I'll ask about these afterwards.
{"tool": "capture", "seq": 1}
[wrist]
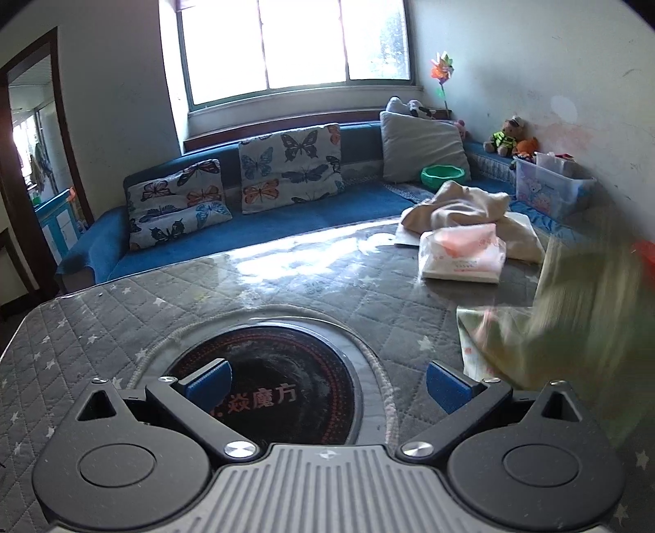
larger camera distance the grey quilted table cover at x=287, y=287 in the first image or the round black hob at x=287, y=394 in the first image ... the grey quilted table cover
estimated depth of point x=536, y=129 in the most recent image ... 137.8 cm
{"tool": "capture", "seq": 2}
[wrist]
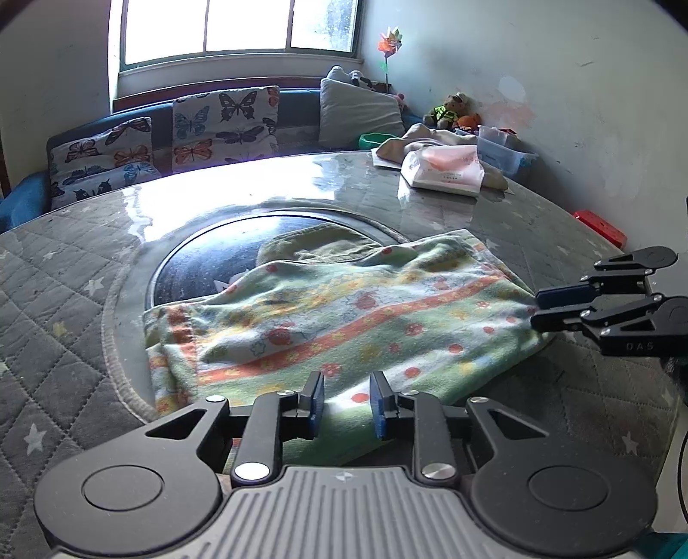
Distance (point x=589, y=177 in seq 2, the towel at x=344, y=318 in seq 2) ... 179.1 cm
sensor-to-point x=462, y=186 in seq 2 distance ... 47.5 cm
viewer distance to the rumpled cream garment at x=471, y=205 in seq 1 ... 53.1 cm
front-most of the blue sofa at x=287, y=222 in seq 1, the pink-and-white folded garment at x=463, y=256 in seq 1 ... the pink-and-white folded garment
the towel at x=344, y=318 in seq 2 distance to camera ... 21.6 cm
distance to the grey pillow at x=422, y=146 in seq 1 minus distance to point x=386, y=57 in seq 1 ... -50.1 cm
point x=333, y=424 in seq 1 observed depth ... 26.9 cm
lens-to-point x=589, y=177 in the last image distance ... 124.1 cm
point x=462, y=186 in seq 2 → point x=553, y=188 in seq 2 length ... 147.0 cm
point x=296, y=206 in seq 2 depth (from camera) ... 39.3 cm
